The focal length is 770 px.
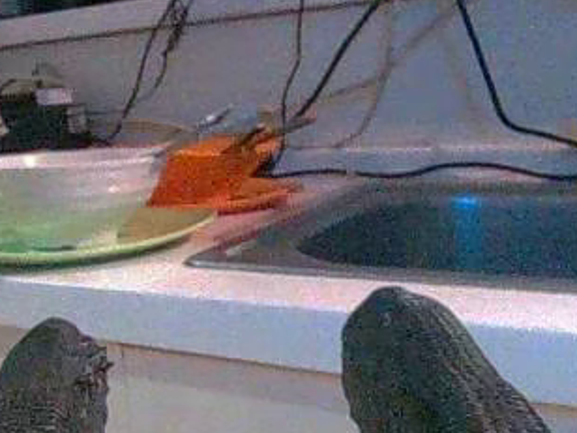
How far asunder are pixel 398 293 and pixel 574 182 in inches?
29.63

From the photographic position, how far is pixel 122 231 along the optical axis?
58.7 cm

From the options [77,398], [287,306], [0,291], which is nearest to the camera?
[77,398]

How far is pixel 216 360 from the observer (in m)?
0.431

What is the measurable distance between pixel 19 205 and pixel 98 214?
0.055m

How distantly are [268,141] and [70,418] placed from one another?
63.7cm

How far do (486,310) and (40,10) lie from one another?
0.930 metres

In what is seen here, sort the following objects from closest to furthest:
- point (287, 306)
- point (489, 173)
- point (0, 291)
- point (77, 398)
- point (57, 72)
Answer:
point (77, 398), point (287, 306), point (0, 291), point (489, 173), point (57, 72)

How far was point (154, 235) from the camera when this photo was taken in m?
0.561

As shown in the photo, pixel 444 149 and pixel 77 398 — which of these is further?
pixel 444 149

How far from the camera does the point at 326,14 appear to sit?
89.8 cm

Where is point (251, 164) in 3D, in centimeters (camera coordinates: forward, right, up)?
(73.6, -3.6, 4.8)

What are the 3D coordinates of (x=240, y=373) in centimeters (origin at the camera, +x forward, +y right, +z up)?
(42.6, -2.7, -9.0)

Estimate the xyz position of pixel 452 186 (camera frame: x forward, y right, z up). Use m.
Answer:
(0.815, 0.163, 0.028)

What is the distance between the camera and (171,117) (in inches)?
39.82

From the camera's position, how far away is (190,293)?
17.20 inches

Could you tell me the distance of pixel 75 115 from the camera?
1018mm

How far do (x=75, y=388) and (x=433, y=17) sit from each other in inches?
32.70

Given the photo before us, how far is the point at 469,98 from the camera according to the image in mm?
864

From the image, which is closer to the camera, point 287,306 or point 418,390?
point 418,390

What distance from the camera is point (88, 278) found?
0.480 m

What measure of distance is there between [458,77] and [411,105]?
5.7 cm

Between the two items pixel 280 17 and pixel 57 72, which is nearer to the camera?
pixel 280 17
